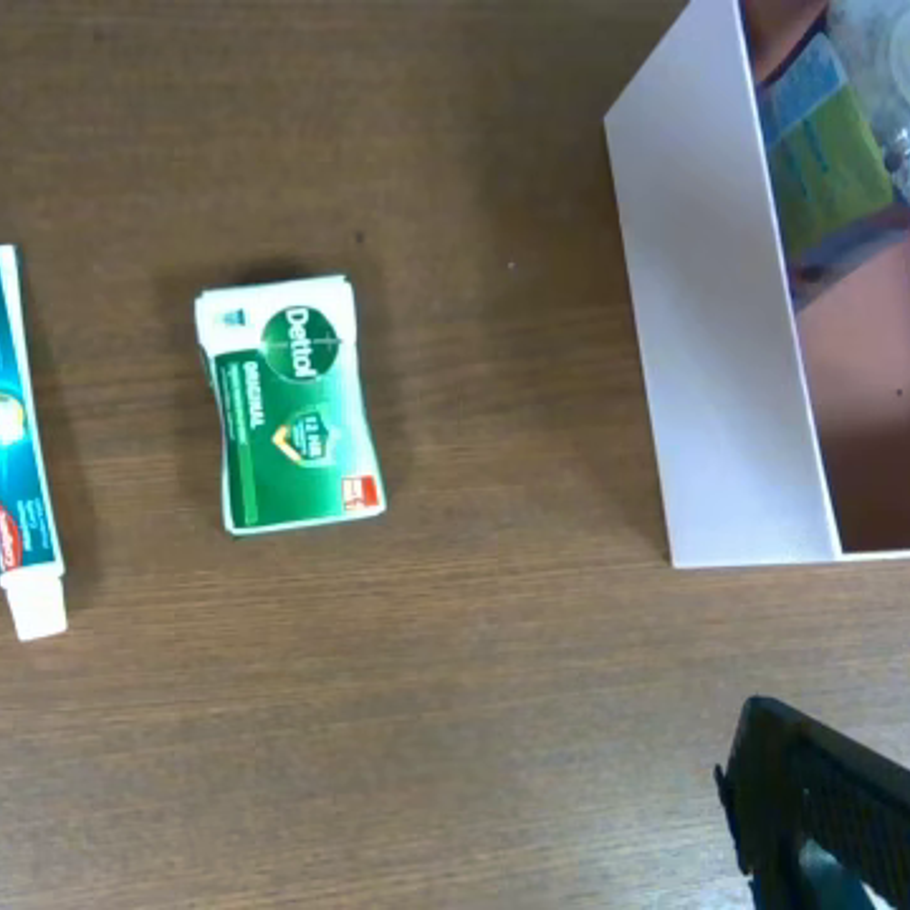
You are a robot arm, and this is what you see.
Suppose the right side of the image were blacked out. Would the green-and-white Dettol pack at x=276, y=329 be hidden? Answer in JSON.

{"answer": "no"}

Which half of the frame is the better place to drop a tool that must not touch the green-and-white Dettol pack at x=276, y=329, left or right? Answer in JSON.

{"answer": "right"}

